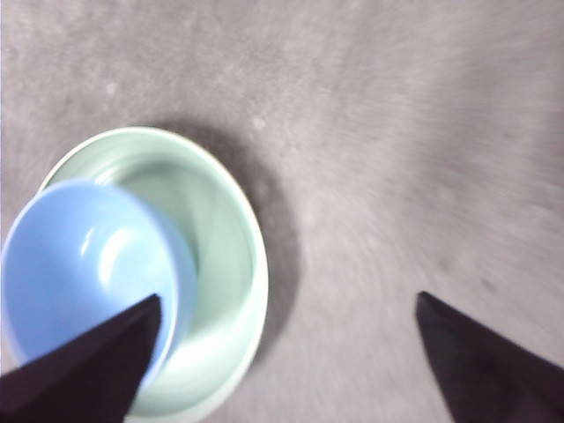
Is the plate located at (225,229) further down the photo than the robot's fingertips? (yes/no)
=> no
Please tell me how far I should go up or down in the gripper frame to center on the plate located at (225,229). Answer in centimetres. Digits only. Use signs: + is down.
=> 3.4
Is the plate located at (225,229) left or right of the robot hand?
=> left
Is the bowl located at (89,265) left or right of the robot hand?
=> left
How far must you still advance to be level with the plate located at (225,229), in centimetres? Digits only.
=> 13.5
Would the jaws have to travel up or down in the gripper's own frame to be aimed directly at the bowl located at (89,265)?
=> down
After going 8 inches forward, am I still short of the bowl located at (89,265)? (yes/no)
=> no
